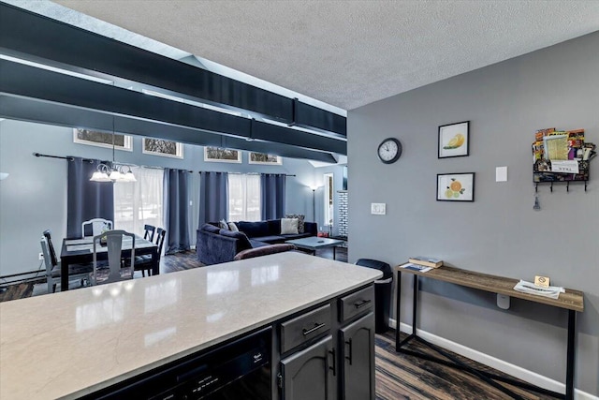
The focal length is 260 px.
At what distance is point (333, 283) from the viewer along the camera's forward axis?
1.46m

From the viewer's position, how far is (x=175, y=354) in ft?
2.63

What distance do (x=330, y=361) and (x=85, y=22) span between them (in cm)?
411

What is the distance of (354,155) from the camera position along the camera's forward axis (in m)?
3.15

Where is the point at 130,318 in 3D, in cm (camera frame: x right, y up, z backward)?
(-66, -46, -103)

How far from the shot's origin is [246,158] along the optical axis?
8211 millimetres

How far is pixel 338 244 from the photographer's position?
5.34m

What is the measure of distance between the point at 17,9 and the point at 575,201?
3863 millimetres

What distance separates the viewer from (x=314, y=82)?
242cm

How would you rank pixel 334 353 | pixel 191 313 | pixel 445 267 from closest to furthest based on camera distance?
1. pixel 191 313
2. pixel 334 353
3. pixel 445 267

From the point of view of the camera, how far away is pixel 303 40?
70.4 inches

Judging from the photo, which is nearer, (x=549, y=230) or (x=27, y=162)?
(x=549, y=230)

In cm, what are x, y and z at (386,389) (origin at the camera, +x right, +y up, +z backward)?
(63, -137, -190)

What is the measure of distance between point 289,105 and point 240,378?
287 centimetres

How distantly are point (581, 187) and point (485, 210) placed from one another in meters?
0.57

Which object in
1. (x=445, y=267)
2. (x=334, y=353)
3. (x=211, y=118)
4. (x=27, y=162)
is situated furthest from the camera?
(x=27, y=162)

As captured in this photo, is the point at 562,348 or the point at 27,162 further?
the point at 27,162

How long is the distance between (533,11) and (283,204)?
7622 mm

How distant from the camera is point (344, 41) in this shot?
1796 mm

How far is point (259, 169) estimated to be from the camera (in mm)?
8492

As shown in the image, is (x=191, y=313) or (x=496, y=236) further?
(x=496, y=236)

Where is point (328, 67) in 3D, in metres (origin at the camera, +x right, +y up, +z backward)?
(0.24, 1.09, -2.16)

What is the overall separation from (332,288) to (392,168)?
1.82 metres
